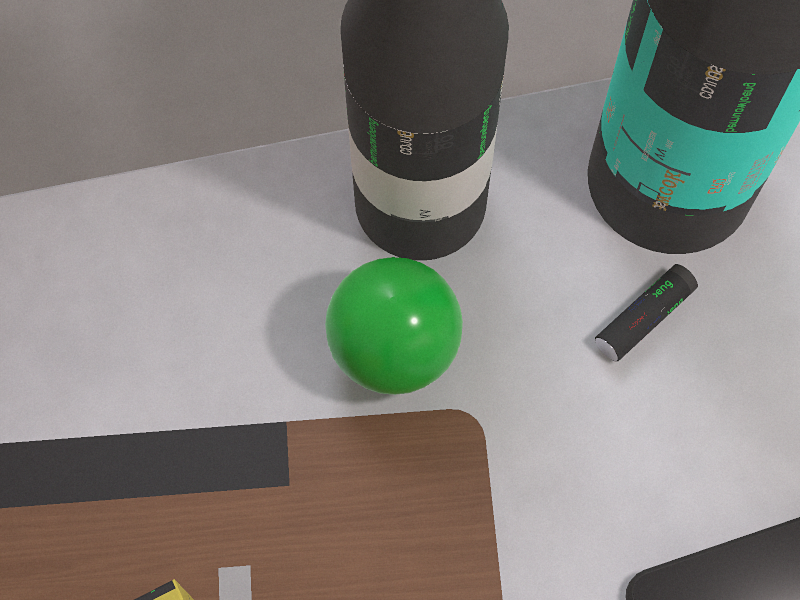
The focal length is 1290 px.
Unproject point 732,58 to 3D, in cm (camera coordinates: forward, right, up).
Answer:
(43.3, 11.1, 8.1)

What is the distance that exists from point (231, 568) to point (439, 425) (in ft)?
0.34

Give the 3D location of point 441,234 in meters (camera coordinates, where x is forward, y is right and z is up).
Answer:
(0.555, 0.018, 0.028)

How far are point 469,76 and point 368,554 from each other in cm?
20.2

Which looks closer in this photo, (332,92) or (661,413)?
(661,413)

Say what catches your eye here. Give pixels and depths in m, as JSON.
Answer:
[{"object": "battery", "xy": [646, 312], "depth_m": 0.552}]

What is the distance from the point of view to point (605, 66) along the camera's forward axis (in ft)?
3.35

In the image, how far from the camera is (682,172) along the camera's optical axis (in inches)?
20.06

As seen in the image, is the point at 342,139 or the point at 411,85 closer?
the point at 411,85

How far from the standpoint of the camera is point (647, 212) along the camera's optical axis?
1.803ft

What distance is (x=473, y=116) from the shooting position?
0.47 meters

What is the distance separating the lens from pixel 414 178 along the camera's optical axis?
504mm

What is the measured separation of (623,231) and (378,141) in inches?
5.63

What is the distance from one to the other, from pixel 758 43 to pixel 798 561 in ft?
0.71

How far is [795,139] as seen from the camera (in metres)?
0.60

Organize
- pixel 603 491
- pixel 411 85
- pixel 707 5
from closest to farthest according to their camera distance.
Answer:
pixel 707 5
pixel 411 85
pixel 603 491

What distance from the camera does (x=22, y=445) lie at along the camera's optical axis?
0.55 metres

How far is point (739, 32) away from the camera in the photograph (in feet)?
1.38
